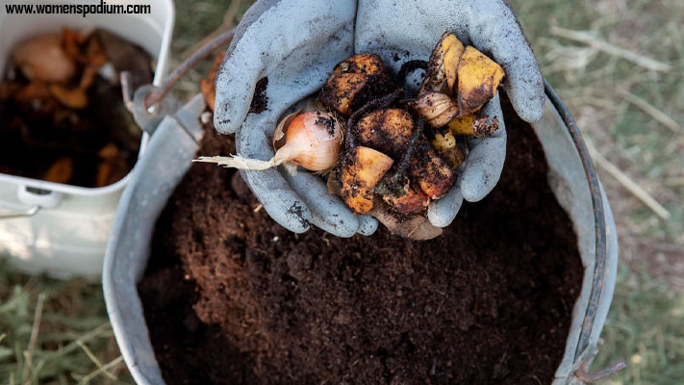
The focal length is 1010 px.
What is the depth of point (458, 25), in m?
0.656
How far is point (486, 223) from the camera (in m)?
0.736
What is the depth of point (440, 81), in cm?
64.1
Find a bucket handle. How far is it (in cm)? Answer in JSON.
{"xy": [598, 249], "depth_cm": 63.3}
